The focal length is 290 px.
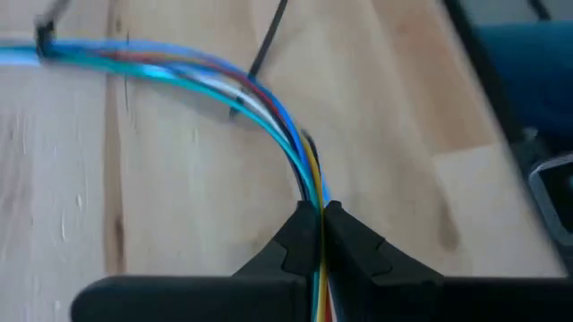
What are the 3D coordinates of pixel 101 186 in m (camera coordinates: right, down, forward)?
(-0.097, 0.012, 0.150)

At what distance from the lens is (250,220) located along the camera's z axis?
15.2 centimetres

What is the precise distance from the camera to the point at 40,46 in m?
0.166

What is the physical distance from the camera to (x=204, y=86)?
16.6 cm

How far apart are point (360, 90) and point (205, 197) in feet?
0.372

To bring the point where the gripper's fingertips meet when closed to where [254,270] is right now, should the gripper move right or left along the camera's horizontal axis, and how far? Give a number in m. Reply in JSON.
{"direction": "left", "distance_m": 0.017}

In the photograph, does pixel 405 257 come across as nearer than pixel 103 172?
Yes

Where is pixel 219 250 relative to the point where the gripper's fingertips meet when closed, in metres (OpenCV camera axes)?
(-0.045, 0.025, 0.037)

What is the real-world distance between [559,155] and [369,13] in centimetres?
14.2

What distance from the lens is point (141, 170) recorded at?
6.08 inches

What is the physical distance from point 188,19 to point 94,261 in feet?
0.498

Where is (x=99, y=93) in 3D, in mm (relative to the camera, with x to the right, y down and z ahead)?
(-109, -40, 165)

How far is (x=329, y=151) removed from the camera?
0.169 meters

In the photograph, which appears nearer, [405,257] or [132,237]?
[405,257]

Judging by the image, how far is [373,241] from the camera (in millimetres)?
71

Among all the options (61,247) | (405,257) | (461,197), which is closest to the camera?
(405,257)

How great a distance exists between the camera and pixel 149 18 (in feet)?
0.604

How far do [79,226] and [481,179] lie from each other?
0.733ft

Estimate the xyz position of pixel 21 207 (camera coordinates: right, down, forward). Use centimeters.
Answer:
(-13.3, 2.2, 14.3)

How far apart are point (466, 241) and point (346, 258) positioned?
12.7 cm

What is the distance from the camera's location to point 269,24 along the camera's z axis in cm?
19.1

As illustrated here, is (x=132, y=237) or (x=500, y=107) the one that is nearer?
(x=132, y=237)

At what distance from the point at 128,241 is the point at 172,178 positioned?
0.037m

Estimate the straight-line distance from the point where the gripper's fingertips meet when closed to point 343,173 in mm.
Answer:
61

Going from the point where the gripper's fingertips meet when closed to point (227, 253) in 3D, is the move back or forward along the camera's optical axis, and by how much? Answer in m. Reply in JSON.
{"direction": "forward", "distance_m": 0.037}

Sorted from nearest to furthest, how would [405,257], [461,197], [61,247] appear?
[405,257] → [61,247] → [461,197]

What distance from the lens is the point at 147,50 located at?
17.7cm
